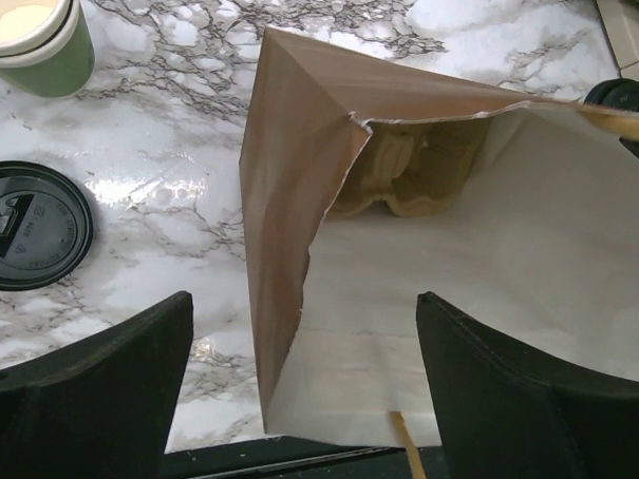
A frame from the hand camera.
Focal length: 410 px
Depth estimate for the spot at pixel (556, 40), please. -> about 46.8 cm
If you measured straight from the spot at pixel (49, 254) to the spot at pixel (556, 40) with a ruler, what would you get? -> about 55.2 cm
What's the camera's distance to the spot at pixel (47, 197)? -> about 31.0 cm
